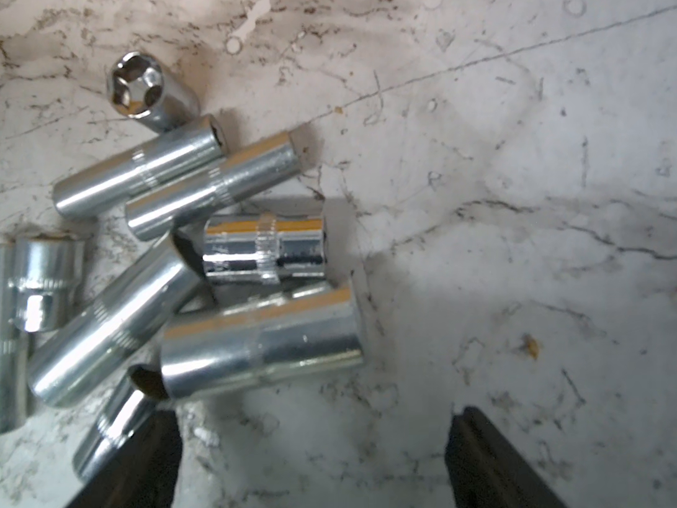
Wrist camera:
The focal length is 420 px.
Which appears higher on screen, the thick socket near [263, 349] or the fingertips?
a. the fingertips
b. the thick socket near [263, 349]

b

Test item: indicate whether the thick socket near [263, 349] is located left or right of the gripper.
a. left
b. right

a

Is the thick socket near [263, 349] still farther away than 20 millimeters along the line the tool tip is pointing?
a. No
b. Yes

a

